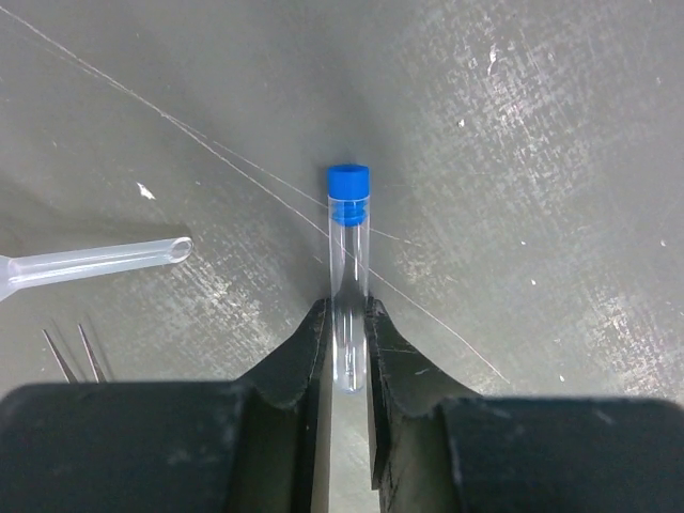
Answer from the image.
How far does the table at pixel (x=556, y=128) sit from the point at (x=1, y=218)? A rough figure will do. 7 inches
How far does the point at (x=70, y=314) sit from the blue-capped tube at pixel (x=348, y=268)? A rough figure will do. 4 inches
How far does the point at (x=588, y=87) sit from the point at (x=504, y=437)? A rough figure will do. 5 inches
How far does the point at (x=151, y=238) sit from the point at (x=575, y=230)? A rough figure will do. 6 inches
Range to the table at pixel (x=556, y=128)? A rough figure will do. 5 inches
